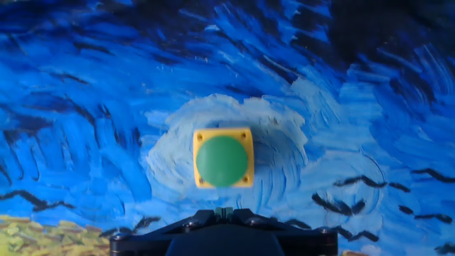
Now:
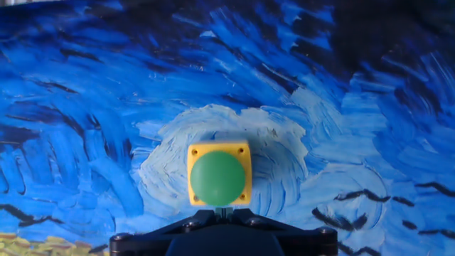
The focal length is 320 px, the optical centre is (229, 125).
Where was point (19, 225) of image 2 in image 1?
[33, 209]
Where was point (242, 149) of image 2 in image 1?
[244, 134]
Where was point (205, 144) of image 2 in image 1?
[210, 130]
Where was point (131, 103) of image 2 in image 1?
[140, 93]
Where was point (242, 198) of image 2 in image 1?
[245, 181]
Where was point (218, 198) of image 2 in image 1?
[223, 181]
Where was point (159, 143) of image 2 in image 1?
[166, 131]
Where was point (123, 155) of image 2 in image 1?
[132, 142]
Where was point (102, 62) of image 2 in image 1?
[112, 55]
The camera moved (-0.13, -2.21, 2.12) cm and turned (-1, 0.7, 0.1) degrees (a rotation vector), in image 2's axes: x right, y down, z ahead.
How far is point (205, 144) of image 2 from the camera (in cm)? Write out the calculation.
Match in image 1: (210, 130)
Lens distortion: small
Without the rotation = (210, 130) rotated by (1, -0.7, -0.1) degrees = (206, 124)
Parallax in y = 124 - 144 = -20 px
Pixels from centre = 124 - 125 = -1 px
Depth = (focal length * move down - pixels from centre * move ahead) / parallax = (320 * (-2.21) - (-1) * 2.12) / (-20) = (-707.2 - (-2.12)) / (-20) = -705.08 / (-20) = 35.3 cm
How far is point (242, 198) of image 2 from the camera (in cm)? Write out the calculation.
Match in image 1: (245, 181)
Lens distortion: small
Without the rotation = (245, 181) rotated by (1, -0.7, -0.1) degrees = (241, 175)
Parallax in y = 175 - 198 = -23 px
Pixels from centre = 175 - 125 = 50 px
Depth = (focal length * move down - pixels from centre * move ahead) / parallax = (320 * (-2.21) - 50 * 2.12) / (-23) = (-707.2 - 106) / (-23) = -813.2 / (-23) = 35.4 cm
